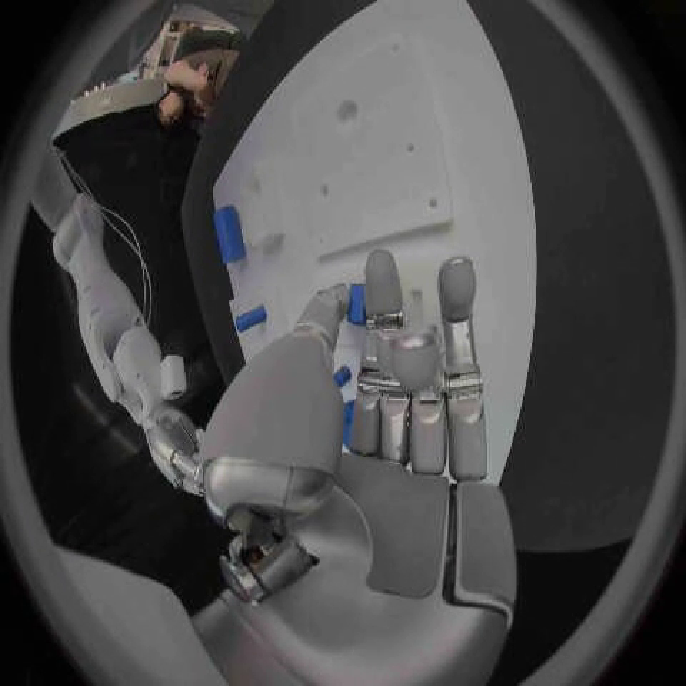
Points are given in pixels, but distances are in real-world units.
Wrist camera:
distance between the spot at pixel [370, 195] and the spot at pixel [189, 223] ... 22.1 inches.
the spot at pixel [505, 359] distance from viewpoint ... 4.2 inches.
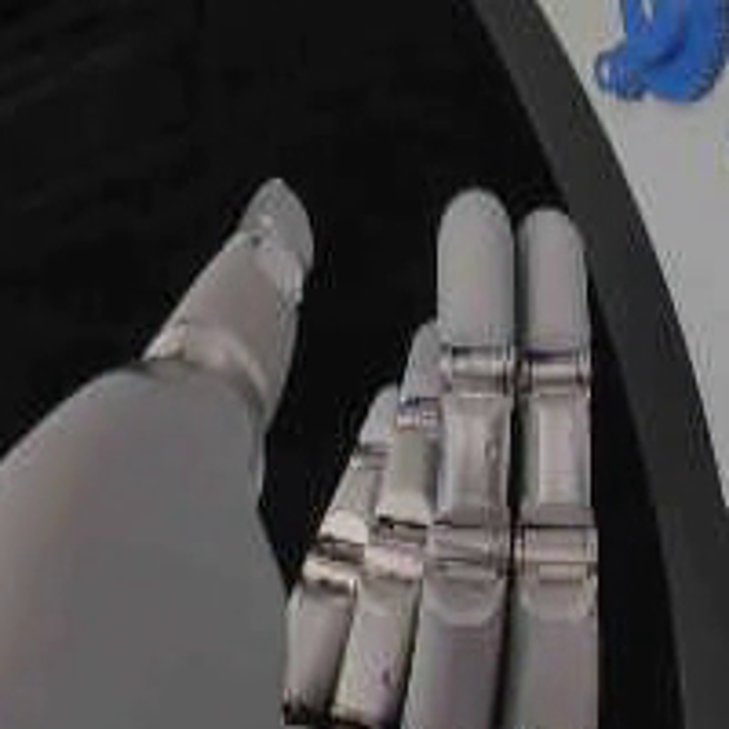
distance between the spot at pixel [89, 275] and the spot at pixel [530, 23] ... 29.8 inches.
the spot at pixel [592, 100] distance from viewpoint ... 10.6 inches.
